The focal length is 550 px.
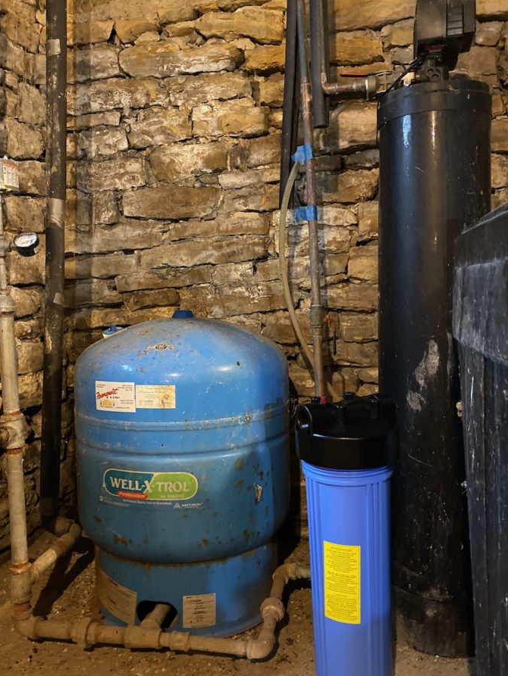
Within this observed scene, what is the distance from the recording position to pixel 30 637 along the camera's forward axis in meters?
1.69

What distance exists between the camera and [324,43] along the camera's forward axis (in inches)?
75.4

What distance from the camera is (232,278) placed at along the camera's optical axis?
7.35ft

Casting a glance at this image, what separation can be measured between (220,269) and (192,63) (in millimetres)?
844

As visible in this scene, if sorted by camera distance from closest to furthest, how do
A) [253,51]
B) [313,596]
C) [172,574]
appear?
[313,596] < [172,574] < [253,51]

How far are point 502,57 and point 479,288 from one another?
144 centimetres

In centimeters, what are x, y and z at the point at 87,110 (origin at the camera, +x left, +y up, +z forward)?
(71, 97, 233)

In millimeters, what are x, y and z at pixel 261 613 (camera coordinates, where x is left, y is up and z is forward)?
(-25, -864, 1711)

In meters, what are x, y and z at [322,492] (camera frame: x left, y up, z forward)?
(-0.16, -0.37, 1.29)

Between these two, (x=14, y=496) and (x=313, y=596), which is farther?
(x=14, y=496)

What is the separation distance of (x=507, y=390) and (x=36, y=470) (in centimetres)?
195

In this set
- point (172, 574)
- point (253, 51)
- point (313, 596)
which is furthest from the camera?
point (253, 51)

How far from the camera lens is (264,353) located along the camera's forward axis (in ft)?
5.82

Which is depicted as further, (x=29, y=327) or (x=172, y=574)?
(x=29, y=327)

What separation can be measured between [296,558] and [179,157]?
1.68 m

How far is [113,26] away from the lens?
7.52ft

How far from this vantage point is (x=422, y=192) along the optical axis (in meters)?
1.52

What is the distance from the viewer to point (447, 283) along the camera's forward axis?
1.52 m

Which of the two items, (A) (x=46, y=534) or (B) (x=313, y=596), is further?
(A) (x=46, y=534)

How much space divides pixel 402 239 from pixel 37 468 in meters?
1.70

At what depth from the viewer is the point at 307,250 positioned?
216cm

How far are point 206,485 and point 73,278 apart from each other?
1.22m

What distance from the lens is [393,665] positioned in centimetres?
153
